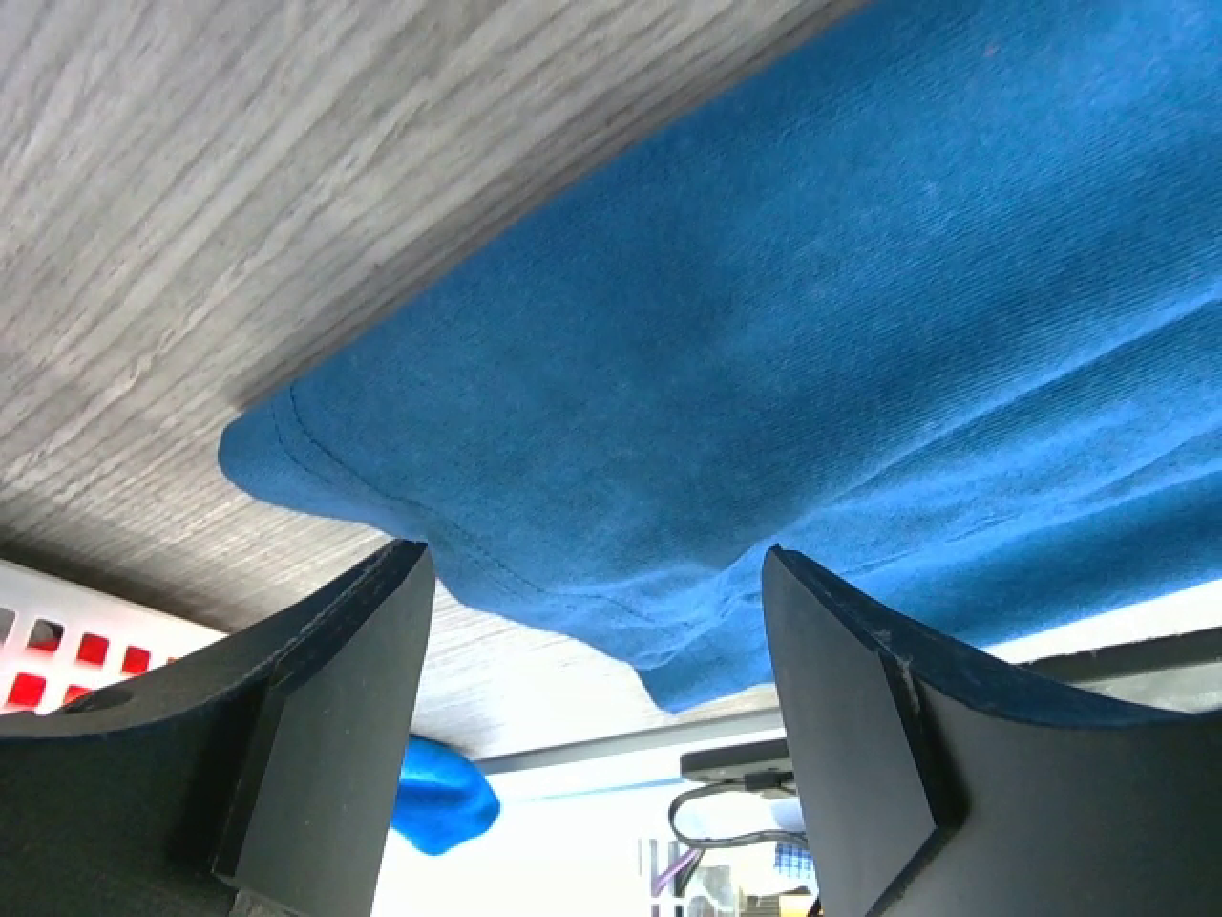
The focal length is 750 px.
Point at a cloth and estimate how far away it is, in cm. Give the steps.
Location: (447, 803)
Endpoints: (429, 852), (462, 754)
Size in the image = √((462 - 429)² + (852 - 754)²) = 103 px
True size ≈ 5.3 cm
Depth = focal length · true size / size in the image = 750 · 5.3 / 103 = 38.6 cm
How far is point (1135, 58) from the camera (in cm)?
7.6
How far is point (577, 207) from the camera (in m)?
0.097
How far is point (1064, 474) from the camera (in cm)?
13.1
